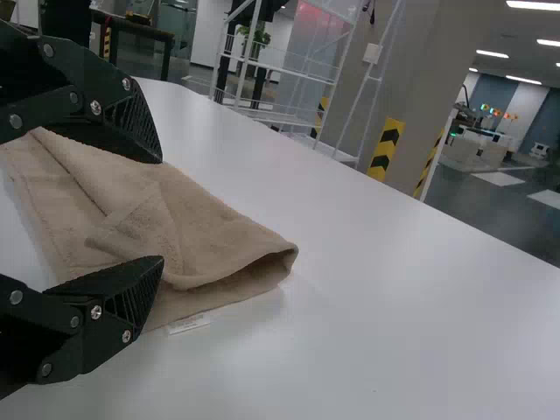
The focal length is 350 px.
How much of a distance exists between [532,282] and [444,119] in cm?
265.3

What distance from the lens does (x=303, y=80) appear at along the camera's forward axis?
2649 mm

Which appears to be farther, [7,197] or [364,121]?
[364,121]

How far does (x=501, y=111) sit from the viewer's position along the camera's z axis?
8287 millimetres

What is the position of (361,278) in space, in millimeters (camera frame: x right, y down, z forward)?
(73, 67, 325)

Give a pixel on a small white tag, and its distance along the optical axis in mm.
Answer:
(188, 324), 222 mm

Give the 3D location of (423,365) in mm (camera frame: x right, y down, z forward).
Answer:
(98, 111, 240)

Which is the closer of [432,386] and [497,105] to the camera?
[432,386]

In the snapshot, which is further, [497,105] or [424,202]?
[497,105]

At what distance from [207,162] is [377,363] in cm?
38.4

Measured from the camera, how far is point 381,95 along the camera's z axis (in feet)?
7.64

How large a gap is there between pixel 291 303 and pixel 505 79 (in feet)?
32.82

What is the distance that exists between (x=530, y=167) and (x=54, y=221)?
10295mm

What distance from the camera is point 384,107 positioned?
7.632ft

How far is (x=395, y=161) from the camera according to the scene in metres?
2.50

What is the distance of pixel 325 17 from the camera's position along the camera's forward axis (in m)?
2.46

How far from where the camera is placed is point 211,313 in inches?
9.31

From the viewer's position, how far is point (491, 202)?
4.48m
